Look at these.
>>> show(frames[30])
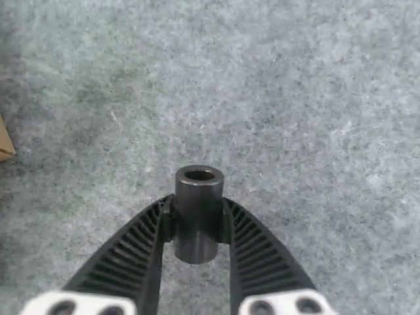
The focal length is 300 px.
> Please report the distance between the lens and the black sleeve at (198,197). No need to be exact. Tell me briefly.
11 centimeters.
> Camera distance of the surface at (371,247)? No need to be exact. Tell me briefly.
Around 15 centimeters.
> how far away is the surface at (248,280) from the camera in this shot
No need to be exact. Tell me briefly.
About 9 centimeters from the camera.
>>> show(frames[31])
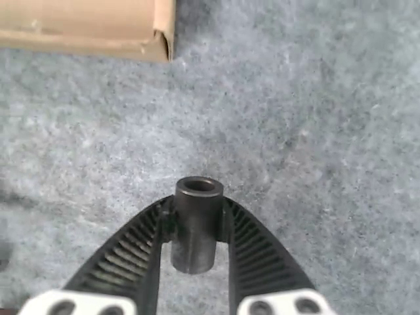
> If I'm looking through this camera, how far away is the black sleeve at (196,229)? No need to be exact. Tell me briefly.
Somewhere near 11 centimeters.
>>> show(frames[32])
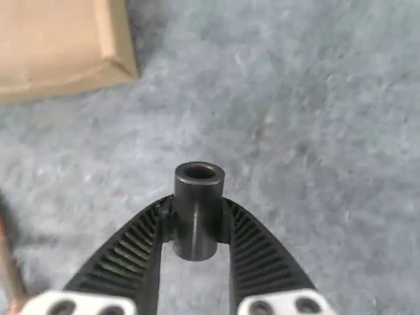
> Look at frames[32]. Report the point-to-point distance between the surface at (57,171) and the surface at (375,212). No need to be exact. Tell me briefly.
Roughly 17 centimeters in a straight line.
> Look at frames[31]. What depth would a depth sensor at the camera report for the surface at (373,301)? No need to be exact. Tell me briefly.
I'd estimate 15 centimeters.
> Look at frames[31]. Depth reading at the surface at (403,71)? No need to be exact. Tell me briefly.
The depth is 14 centimeters.
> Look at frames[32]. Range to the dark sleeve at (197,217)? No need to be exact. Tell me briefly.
The dark sleeve at (197,217) sits about 11 centimeters away.
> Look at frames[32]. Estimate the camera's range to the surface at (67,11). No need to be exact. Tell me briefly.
Roughly 16 centimeters from the viewpoint.
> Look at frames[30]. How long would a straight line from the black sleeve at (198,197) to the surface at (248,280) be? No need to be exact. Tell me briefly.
That's roughly 4 centimeters.
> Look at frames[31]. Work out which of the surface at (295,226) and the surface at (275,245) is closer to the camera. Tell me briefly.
That would be the surface at (275,245).
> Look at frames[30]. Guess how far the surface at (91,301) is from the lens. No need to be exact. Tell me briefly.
Looks like 7 centimeters.
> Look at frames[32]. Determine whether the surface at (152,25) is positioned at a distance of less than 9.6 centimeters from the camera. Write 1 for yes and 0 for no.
0
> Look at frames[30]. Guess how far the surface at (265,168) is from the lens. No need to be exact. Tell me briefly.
Close to 16 centimeters.
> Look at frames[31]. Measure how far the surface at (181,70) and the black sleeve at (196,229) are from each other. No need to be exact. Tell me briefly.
Estimated: 7 centimeters.
